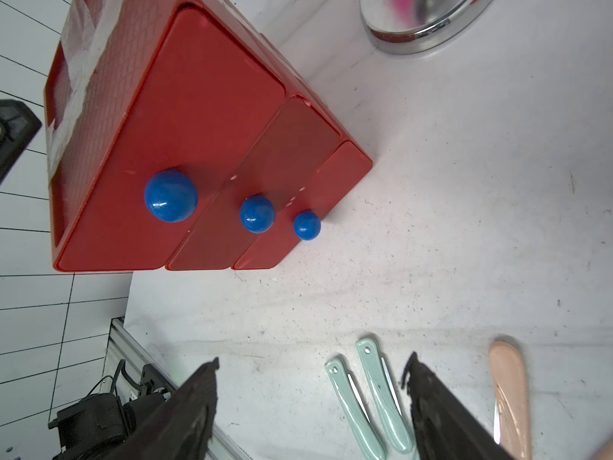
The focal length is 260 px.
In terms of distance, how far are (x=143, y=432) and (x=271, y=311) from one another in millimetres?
294

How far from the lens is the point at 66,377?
591 mm

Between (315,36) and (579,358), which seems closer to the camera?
(579,358)

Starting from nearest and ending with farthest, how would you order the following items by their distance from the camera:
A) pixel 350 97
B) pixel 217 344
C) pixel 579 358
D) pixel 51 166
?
pixel 579 358
pixel 51 166
pixel 350 97
pixel 217 344

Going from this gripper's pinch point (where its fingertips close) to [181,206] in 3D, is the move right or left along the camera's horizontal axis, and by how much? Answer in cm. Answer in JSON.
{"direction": "left", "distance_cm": 8.1}

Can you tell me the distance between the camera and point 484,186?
225 millimetres

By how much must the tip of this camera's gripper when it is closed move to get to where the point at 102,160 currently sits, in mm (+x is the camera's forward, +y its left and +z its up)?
(52, 117, 87)

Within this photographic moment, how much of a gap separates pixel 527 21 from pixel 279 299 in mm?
369

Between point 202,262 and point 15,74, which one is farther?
point 15,74

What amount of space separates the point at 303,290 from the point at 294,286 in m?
0.01

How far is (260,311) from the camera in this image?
367 millimetres

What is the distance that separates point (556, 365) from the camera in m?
0.19

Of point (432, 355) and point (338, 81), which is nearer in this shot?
point (432, 355)

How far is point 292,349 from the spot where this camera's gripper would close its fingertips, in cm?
25.1

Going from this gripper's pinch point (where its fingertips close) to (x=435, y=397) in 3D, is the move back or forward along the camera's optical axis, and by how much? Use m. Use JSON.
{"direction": "back", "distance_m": 0.021}

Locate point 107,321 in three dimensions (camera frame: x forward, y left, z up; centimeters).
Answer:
(63.3, 47.8, -20.5)

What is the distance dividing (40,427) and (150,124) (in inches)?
31.38

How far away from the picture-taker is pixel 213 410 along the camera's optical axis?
0.08 m

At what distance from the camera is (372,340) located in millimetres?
263

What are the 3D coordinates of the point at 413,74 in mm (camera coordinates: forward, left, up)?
(274, -115, 156)

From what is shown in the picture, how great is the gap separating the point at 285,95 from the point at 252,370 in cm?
33.6

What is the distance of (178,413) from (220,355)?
0.38 meters

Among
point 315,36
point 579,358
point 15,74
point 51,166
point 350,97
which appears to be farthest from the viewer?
point 15,74

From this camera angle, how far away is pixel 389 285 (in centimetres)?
26.4

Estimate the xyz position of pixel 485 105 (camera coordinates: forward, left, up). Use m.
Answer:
(0.231, -0.164, 0.106)

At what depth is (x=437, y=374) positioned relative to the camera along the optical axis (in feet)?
0.76

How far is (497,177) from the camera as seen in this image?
220 mm
